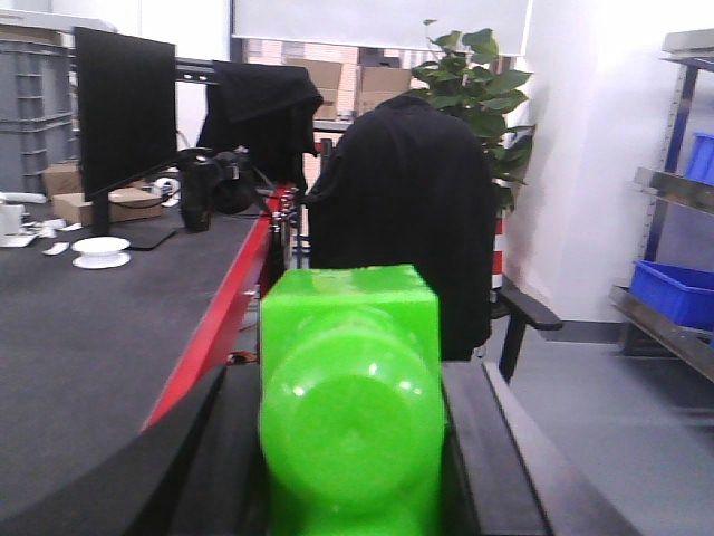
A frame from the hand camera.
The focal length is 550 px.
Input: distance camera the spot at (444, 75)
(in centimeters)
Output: 283.8 cm
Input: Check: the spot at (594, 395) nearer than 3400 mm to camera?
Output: Yes
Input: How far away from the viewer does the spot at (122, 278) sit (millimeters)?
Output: 1029 mm
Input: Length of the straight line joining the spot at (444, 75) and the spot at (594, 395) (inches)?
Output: 66.3 in
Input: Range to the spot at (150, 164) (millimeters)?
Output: 1263 mm
